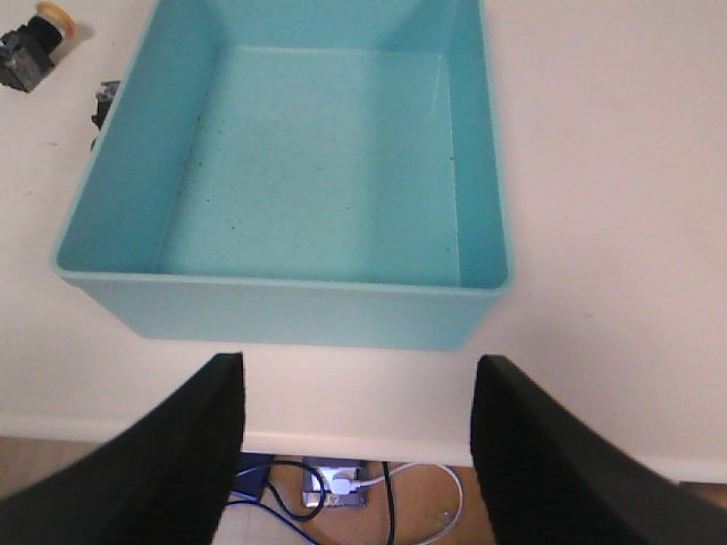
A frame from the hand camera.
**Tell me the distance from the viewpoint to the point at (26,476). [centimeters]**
105.4

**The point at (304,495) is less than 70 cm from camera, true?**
Nope

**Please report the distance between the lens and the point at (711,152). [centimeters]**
46.6

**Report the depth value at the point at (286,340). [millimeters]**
364

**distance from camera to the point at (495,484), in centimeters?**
10.1

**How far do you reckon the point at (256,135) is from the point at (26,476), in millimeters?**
945

